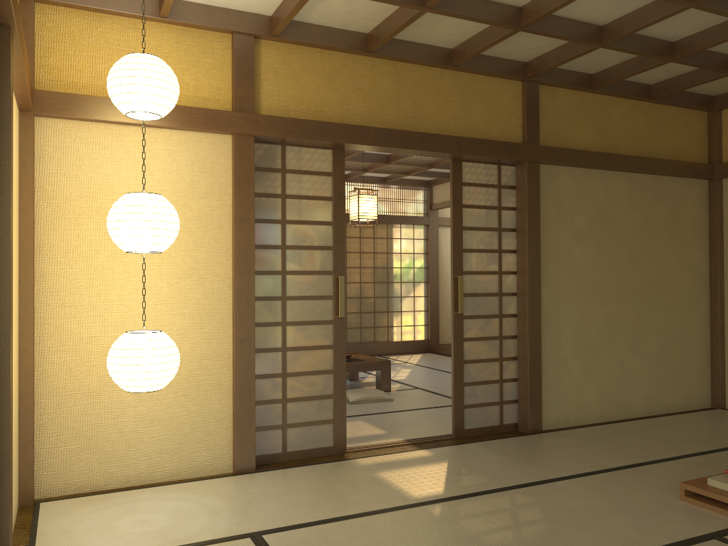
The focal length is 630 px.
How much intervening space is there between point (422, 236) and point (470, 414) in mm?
6148

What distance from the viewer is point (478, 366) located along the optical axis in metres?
5.16

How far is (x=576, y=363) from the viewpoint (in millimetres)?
5433

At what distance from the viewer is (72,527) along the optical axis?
10.5 ft

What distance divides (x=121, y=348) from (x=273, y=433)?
5.17 feet

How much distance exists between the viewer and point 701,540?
300 centimetres

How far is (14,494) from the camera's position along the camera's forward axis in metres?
3.27

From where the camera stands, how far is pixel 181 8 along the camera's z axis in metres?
3.98

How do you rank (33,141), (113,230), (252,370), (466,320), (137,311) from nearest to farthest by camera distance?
1. (113,230)
2. (33,141)
3. (137,311)
4. (252,370)
5. (466,320)

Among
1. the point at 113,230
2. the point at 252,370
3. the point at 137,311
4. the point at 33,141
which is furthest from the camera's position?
the point at 252,370

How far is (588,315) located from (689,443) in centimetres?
128

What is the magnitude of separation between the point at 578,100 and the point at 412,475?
3.51 meters

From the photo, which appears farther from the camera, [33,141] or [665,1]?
[665,1]

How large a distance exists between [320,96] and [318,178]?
1.90 feet

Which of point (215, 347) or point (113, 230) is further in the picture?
point (215, 347)

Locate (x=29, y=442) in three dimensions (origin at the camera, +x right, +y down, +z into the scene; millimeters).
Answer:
(-1890, 958, 3562)

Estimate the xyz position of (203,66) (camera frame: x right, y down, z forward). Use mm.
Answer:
(-1044, -1345, 4106)

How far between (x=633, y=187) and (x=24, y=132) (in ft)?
16.1

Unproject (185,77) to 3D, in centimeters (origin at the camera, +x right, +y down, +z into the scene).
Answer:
(-115, -126, 406)

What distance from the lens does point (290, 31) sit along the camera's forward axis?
4290 mm

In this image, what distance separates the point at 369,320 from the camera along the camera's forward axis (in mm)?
10532

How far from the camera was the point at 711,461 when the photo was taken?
169 inches
